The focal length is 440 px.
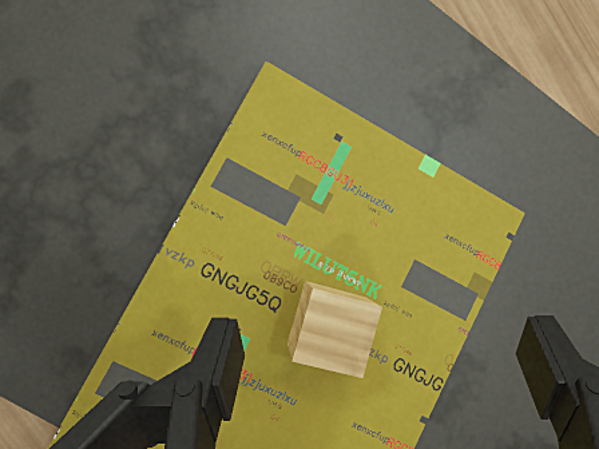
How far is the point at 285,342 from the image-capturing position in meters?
0.233

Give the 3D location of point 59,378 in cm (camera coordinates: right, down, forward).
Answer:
(-12.3, 8.0, 24.3)

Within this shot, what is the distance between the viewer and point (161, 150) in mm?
250

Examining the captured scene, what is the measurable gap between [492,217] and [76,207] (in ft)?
0.746

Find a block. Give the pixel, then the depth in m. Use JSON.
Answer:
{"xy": [333, 329], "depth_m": 0.202}

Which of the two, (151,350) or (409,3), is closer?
(151,350)

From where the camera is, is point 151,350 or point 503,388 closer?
point 151,350

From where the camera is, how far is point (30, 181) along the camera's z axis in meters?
0.244

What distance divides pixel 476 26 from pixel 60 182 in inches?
10.19

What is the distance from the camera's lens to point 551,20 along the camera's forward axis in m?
0.276

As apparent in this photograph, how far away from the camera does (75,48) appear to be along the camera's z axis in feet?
0.813

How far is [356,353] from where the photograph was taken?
20.2 centimetres

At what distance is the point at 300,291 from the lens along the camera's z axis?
9.24 inches

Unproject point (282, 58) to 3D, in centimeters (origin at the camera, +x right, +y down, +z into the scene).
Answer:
(-0.9, -9.6, 25.8)

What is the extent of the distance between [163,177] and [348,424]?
167mm

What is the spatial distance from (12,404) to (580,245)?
34.0 centimetres

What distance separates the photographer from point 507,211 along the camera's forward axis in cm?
24.6

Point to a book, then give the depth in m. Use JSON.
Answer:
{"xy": [324, 229], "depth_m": 0.237}
